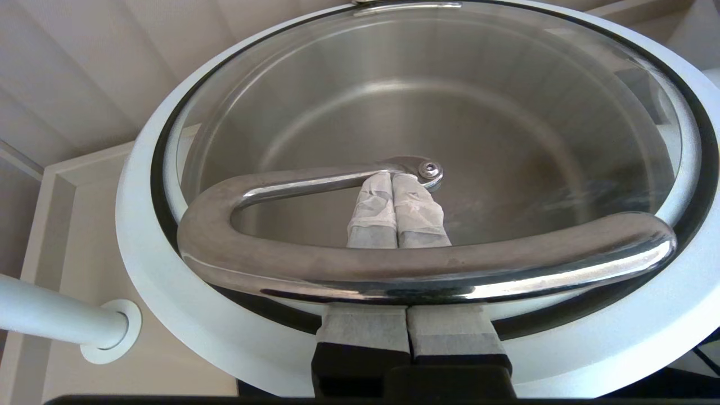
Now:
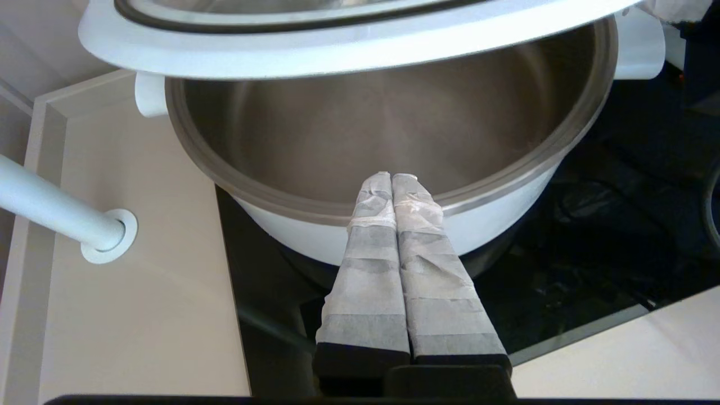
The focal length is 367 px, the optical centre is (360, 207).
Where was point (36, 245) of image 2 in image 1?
[32, 341]
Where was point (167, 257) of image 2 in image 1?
[170, 362]
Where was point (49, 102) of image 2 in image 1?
[59, 173]
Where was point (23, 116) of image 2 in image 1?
[32, 183]
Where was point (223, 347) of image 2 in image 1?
out of view
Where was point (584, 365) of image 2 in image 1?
out of view
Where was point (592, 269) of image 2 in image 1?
out of view
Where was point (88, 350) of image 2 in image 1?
out of view
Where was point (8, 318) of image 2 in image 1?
out of view
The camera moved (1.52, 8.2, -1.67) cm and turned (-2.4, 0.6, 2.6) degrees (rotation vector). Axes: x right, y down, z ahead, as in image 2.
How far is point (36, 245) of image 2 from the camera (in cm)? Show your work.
Same point in image 1: (32, 341)
Lens distortion: small
Without the rotation = (32, 341) rotated by (2.4, -0.6, -2.6) degrees = (36, 340)
Parallax in y = 340 - 245 = 95 px
Pixels from centre = 340 - 207 = 133 px
Depth = (focal length * move down - pixels from centre * move ahead) / parallax = (367 * 8.2 - 133 * (-1.67)) / 95 = (3009.4 - (-222.11)) / 95 = 3231.51 / 95 = 34.0 cm
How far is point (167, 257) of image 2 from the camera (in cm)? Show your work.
Same point in image 1: (170, 362)
Lens distortion: small
Without the rotation = (170, 362) rotated by (2.4, -0.6, -2.6) degrees = (175, 353)
Parallax in y = 353 - 257 = 96 px
Pixels from centre = 353 - 207 = 146 px
Depth = (focal length * move down - pixels from centre * move ahead) / parallax = (367 * 8.2 - 146 * (-1.67)) / 96 = (3009.4 - (-243.82)) / 96 = 3253.22 / 96 = 33.9 cm
